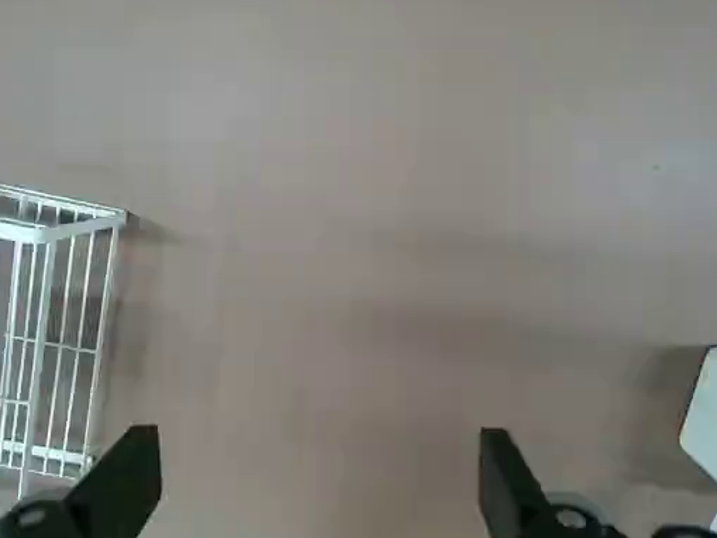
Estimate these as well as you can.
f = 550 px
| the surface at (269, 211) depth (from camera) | 23.5 in. |
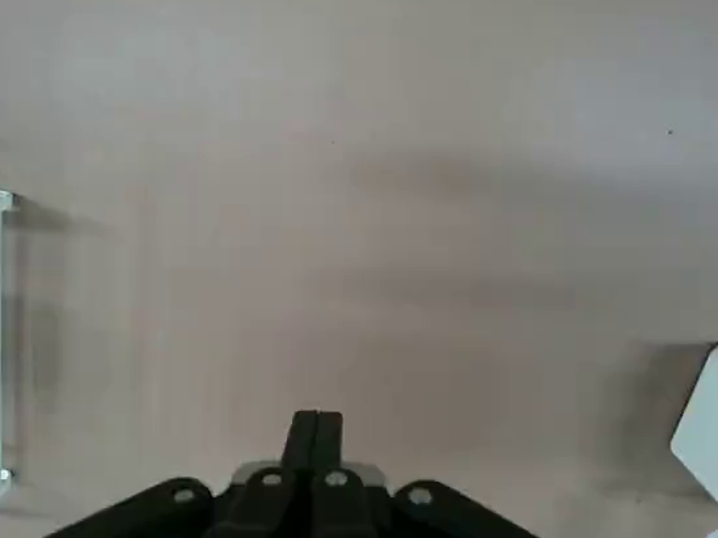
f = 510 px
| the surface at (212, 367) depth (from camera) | 19.5 in. |
